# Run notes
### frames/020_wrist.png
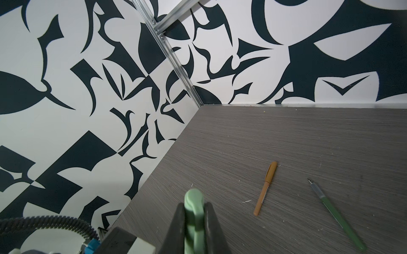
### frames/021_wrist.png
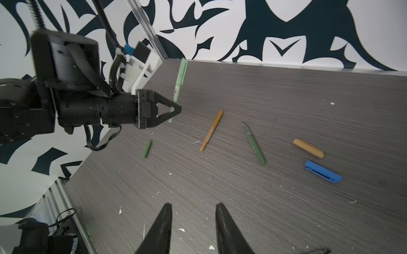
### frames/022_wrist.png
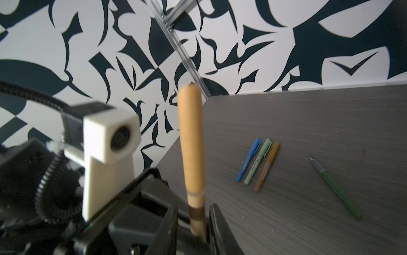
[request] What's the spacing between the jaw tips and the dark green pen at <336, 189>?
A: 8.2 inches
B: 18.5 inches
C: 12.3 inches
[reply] C
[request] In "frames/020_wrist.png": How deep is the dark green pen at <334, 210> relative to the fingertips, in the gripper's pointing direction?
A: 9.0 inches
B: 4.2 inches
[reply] B
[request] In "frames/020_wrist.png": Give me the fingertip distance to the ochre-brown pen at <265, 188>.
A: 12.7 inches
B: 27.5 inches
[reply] A
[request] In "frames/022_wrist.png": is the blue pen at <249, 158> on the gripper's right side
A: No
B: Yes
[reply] B
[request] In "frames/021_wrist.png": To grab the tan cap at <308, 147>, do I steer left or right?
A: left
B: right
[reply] B
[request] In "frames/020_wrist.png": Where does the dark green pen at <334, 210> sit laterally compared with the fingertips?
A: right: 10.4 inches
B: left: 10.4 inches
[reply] A
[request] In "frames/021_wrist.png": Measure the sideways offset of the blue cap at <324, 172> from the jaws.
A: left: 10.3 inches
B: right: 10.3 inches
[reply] B
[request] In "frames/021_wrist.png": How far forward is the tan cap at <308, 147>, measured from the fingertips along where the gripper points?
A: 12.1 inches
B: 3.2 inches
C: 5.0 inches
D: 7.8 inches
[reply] D
